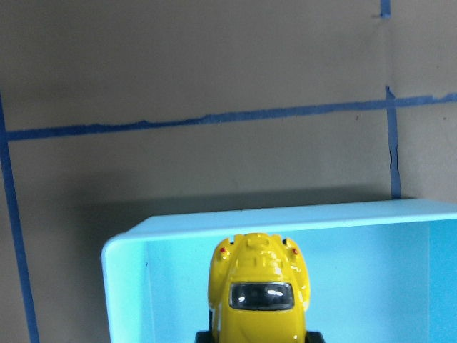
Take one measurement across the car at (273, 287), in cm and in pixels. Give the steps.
True span ≈ 4.7 cm
Opposite edges: (208, 287), (310, 287)
Span in the image = 310 − 208 = 102 px
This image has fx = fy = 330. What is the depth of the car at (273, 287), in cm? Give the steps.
Distance from the camera = focal length × true span ÷ span in the image = 330 × 4.7 ÷ 102 = 15.2 cm
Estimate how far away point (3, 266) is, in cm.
33.8
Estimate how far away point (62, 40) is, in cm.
31.9
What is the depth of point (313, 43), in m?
0.331
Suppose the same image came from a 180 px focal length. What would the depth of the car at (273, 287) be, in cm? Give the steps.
Distance from the camera = focal length × true span ÷ span in the image = 180 × 4.7 ÷ 102 = 8.3 cm
